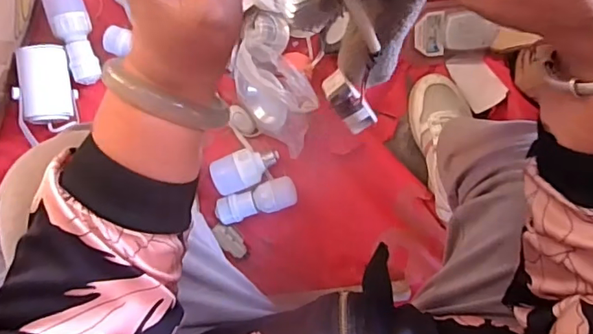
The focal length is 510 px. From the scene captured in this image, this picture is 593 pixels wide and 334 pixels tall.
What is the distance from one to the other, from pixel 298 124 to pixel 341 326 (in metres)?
0.49

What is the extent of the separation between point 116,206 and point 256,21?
541 mm

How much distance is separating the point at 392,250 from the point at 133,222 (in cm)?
58.9

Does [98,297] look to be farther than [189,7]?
Yes

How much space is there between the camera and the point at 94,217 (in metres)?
0.28

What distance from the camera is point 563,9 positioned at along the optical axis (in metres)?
0.18

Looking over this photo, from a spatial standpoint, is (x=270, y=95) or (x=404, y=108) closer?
(x=270, y=95)

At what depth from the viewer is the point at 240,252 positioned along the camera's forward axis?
82.1 cm

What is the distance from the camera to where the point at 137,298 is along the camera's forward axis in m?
0.30

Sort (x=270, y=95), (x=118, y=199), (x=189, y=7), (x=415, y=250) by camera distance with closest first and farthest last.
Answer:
1. (x=189, y=7)
2. (x=118, y=199)
3. (x=270, y=95)
4. (x=415, y=250)

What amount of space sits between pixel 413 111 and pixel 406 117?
0.85 inches

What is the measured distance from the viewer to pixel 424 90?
793 mm

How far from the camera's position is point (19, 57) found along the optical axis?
30.26 inches

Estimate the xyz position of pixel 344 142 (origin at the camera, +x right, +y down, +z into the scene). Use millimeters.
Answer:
(77, -39, 813)

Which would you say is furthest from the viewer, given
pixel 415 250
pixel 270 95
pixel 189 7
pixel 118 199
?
pixel 415 250

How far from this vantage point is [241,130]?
32.11 inches

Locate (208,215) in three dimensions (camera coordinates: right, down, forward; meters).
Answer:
(-0.139, 0.078, 0.805)

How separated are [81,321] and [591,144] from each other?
0.29m

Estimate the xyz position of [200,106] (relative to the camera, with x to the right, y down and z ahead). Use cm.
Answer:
(-5.4, -3.4, 28.2)

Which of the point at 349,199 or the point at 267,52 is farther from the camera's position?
the point at 349,199

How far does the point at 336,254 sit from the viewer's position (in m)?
0.83

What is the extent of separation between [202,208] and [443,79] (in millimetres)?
431

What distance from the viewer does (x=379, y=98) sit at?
2.659ft
